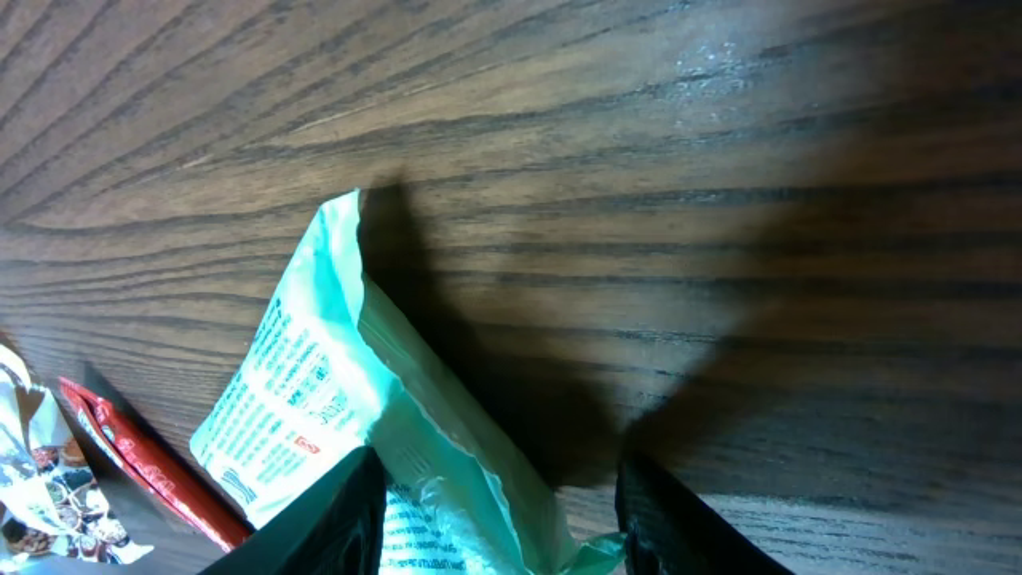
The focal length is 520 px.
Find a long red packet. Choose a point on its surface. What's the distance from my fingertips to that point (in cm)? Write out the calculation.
Where the fingertips would meet: pixel (505, 475), depth ≈ 9.5 cm
Long red packet: pixel (133, 449), depth ≈ 20.7 cm
Forward = object depth - fingertip depth = 20.7 - 9.5 = 11.2 cm
Right of the fingertips ≈ -15.1 cm
Down from the fingertips ≈ 3.2 cm
Total distance = √(forward² + right² + down²) = √(11.2² + (-15.1)² + 3.2²) = 19.1 cm
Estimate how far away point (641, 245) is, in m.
0.075
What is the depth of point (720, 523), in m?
0.065
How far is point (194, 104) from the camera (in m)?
0.105
